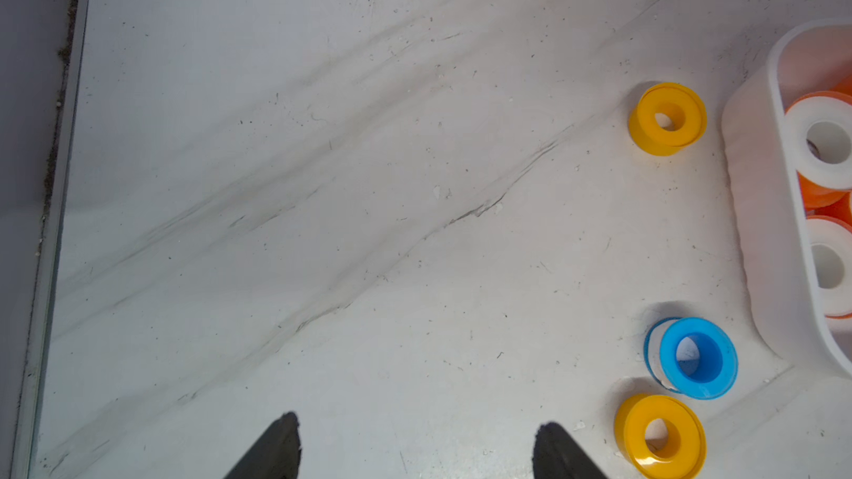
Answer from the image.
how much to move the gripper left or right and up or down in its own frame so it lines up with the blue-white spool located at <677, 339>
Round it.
To line the gripper up with the blue-white spool located at <677, 339> in its own frame, it should move 18 centimetres to the right and 9 centimetres down.
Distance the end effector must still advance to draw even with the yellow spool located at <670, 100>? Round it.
I'd say 26 centimetres.
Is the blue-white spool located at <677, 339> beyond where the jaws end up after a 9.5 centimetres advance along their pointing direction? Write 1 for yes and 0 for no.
1
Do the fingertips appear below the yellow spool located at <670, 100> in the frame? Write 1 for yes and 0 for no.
1.
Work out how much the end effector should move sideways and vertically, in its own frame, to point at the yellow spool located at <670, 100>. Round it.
The in-plane displacement from the gripper axis to the yellow spool located at <670, 100> amounts to 21 centimetres to the right and 5 centimetres up.
